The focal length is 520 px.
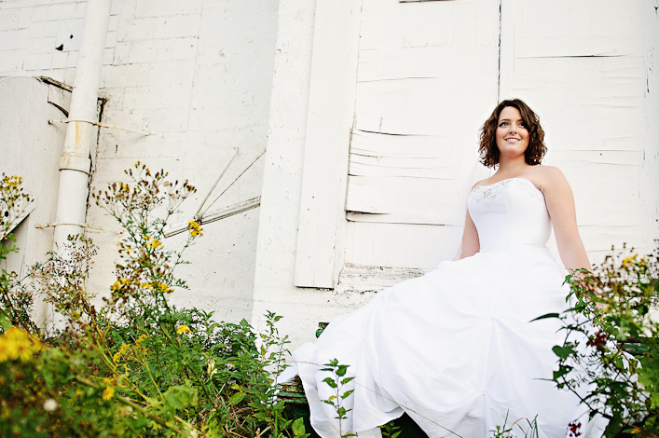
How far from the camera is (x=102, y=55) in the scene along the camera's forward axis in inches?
186

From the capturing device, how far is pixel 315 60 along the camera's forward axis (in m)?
3.49

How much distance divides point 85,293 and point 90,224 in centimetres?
243

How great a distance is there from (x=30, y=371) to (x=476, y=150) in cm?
279

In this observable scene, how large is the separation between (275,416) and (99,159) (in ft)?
11.7

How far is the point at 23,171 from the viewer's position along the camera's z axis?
14.1 feet

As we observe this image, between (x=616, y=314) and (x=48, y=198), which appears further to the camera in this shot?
(x=48, y=198)

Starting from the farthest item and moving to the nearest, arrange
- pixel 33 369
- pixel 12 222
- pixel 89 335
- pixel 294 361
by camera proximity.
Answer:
pixel 12 222 → pixel 294 361 → pixel 89 335 → pixel 33 369

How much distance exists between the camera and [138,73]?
16.1 ft

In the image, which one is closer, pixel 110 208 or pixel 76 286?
pixel 76 286

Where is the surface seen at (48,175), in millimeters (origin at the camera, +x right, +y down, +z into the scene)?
(-2378, -362, 4529)

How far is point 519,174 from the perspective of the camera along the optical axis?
9.40 feet

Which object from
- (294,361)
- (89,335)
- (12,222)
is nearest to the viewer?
(89,335)

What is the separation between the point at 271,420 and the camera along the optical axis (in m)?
2.12

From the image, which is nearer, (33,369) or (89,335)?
(33,369)

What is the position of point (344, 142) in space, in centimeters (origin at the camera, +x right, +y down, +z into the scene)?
(10, -50, 342)

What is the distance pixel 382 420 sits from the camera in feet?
6.54

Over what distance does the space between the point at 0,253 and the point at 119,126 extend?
324 cm

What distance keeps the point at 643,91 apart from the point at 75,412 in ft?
11.2

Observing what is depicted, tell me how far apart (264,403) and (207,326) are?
2.23 ft

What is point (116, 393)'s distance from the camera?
1362 mm

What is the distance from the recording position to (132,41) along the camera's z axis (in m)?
4.99

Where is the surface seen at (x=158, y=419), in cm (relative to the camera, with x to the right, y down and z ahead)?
(-43, 51, 132)
